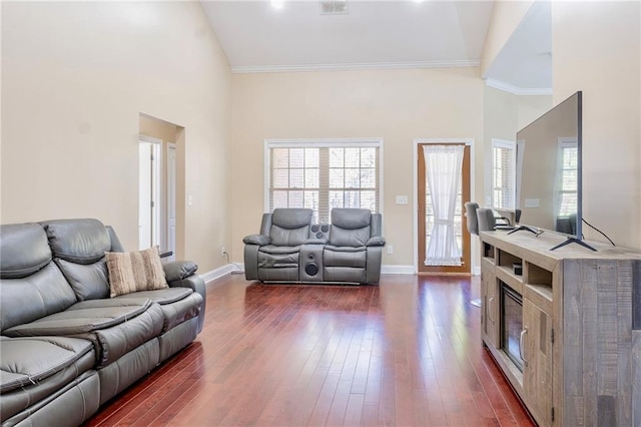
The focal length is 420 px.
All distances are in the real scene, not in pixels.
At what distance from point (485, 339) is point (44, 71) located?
3.82m

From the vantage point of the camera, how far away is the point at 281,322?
3.91m

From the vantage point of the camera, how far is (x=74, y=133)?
344cm

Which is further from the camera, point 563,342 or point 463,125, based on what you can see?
point 463,125

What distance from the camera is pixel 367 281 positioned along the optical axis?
566 cm

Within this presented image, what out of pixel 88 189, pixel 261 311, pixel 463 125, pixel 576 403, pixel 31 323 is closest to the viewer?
pixel 576 403

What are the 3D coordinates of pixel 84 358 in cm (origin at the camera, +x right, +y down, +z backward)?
(-113, 70, -203)

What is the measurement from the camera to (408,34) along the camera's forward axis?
6.02m

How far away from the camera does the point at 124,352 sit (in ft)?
7.52

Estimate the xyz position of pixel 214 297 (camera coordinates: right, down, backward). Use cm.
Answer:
(-125, 99, -500)

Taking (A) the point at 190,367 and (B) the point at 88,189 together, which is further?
(B) the point at 88,189

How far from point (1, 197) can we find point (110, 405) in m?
1.56

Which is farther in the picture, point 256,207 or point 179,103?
point 256,207

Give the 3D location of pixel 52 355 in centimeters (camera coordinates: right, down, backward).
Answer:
(-119, 63, -187)

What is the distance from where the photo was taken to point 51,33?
318cm

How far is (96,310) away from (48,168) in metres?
1.38

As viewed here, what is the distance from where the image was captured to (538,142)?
2652 millimetres

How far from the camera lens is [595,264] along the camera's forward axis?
1702mm

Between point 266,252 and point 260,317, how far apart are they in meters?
1.78

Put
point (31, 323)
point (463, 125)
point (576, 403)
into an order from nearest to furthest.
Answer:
point (576, 403) < point (31, 323) < point (463, 125)

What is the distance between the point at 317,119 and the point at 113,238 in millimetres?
4130

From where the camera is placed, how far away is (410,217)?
659 centimetres

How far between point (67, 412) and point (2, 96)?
2102 millimetres
